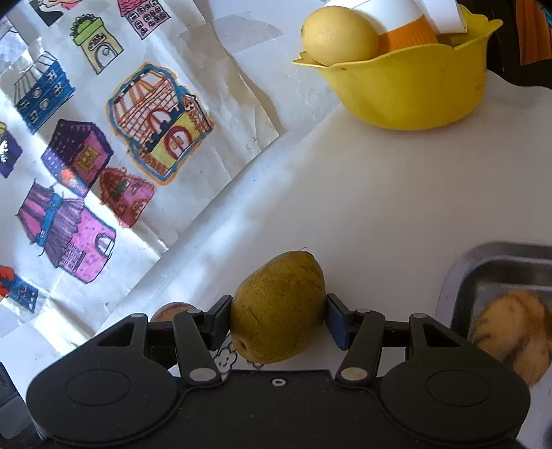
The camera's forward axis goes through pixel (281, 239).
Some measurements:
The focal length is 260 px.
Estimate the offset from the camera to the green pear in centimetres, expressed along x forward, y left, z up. (11.1, 0.1, -3.3)
